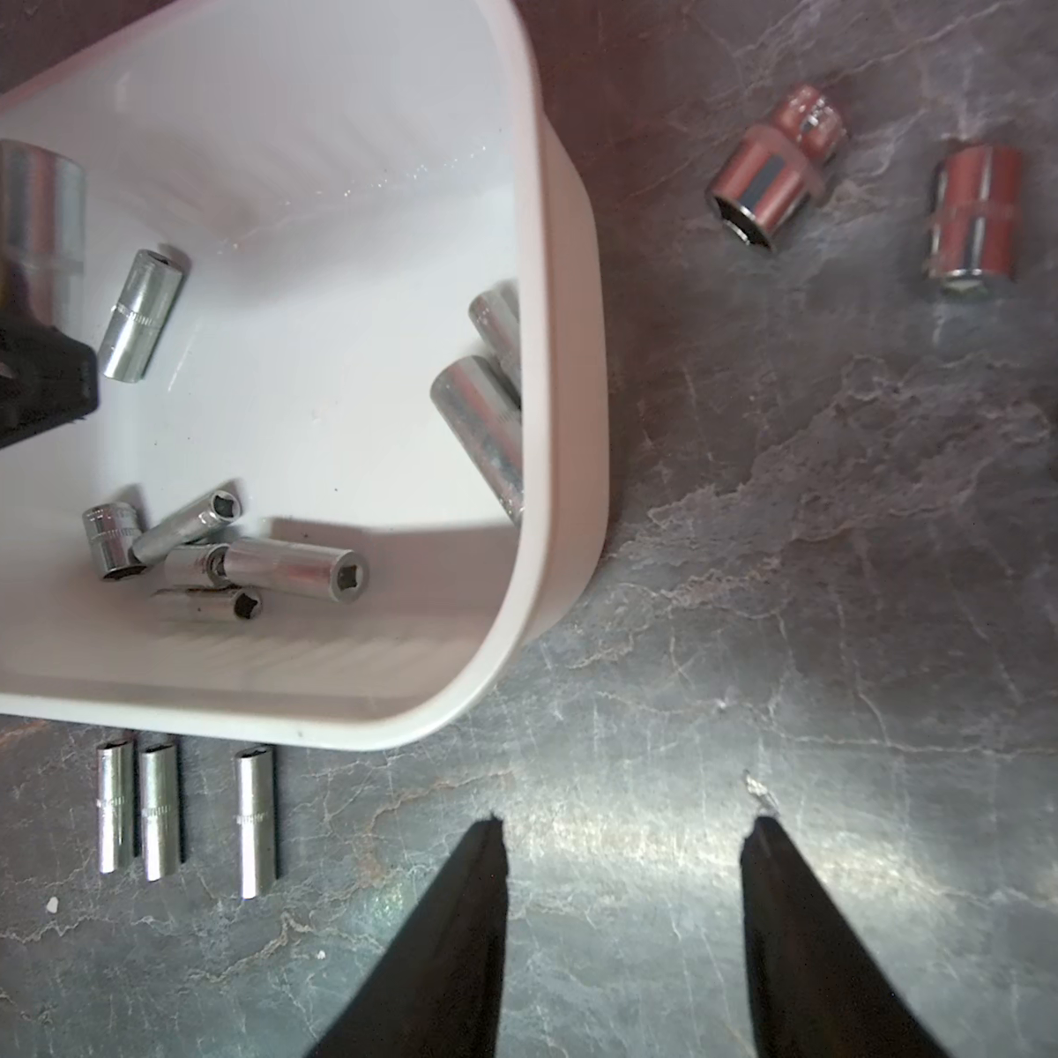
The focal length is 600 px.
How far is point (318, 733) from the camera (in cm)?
12.6
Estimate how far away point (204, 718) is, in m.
0.137
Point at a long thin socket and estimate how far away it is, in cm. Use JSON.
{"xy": [264, 872], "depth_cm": 21.4}
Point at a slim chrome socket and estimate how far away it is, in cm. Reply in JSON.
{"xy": [311, 570], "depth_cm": 19.4}
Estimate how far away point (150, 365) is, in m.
0.242
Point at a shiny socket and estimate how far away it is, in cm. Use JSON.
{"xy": [476, 402], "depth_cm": 16.9}
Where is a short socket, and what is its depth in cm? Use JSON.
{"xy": [111, 523], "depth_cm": 23.6}
